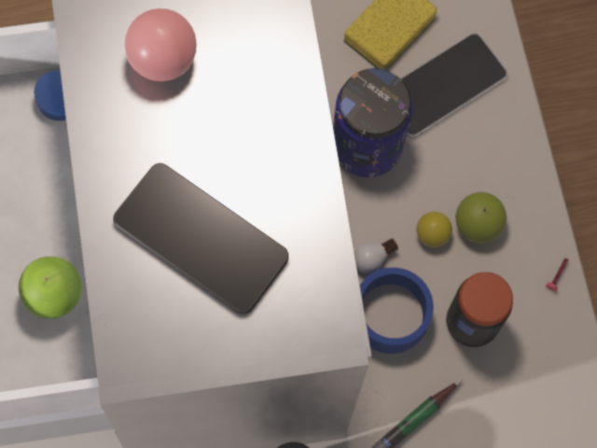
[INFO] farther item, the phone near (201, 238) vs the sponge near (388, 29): the sponge
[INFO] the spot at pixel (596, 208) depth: 2.65 m
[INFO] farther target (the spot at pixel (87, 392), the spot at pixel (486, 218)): the spot at pixel (486, 218)
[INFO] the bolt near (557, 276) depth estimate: 1.81 m
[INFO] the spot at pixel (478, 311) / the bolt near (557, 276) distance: 0.17 m
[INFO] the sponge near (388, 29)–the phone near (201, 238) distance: 0.60 m
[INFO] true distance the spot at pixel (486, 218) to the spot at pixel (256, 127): 0.46 m
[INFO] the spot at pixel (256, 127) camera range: 1.42 m
